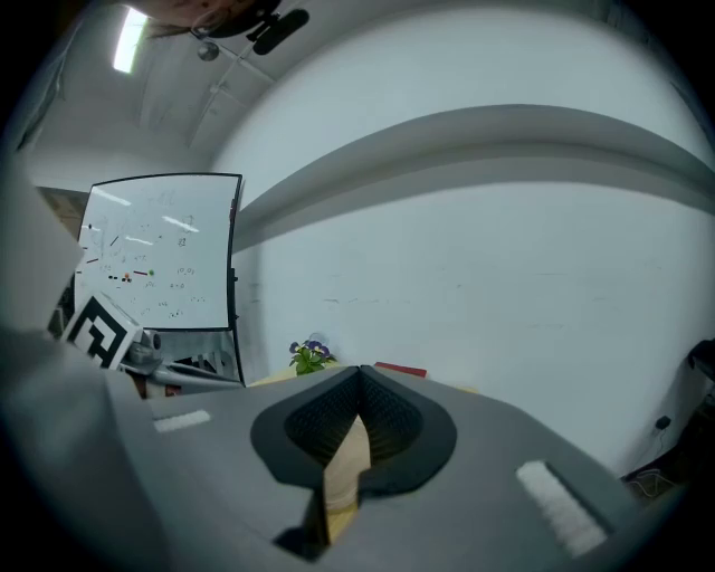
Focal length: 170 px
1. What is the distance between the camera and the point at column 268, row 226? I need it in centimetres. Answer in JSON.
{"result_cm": 87.6}
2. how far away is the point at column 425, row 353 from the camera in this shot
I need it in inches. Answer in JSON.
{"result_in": 18.5}
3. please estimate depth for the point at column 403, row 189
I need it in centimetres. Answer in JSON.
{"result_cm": 50.5}
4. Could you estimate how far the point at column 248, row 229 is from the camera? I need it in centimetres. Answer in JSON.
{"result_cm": 100.9}
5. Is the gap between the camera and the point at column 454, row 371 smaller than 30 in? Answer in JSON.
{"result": true}
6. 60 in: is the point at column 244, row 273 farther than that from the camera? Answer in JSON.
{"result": false}
